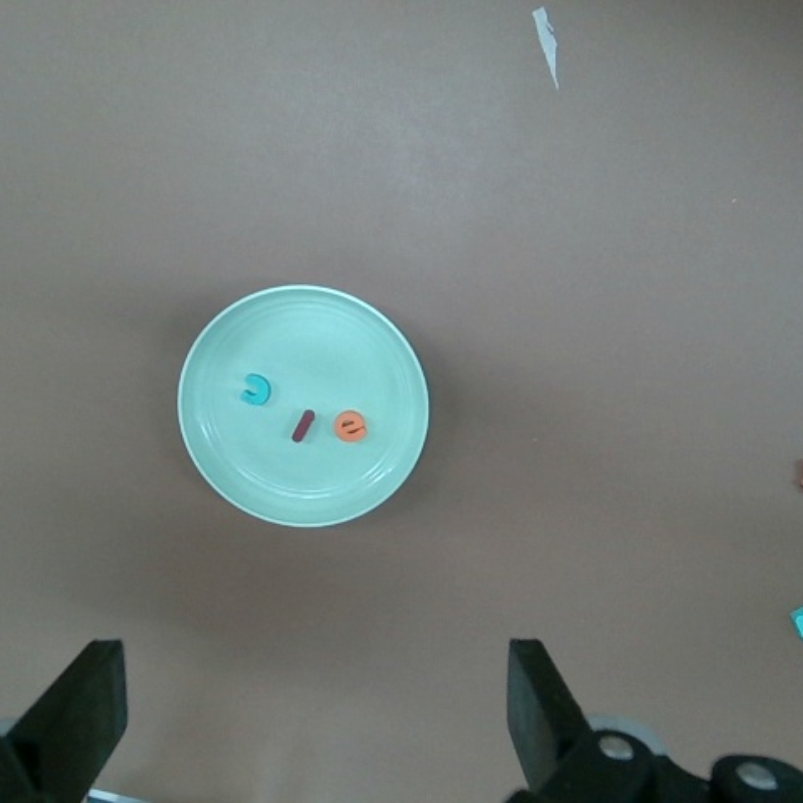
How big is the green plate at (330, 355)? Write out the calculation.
True span ≈ 19.6 cm
Edge pixels: (178, 406), (427, 406)
Span in the image = 427 − 178 = 249 px
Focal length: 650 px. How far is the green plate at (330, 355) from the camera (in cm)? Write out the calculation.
Distance from the camera = focal length × true span / span in the image = 650 × 19.6 / 249 = 51.2 cm
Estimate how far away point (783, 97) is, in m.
0.466
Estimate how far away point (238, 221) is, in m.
0.495
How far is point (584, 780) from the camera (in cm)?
9.6
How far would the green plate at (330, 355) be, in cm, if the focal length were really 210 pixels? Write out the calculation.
Distance from the camera = focal length × true span / span in the image = 210 × 19.6 / 249 = 16.5 cm
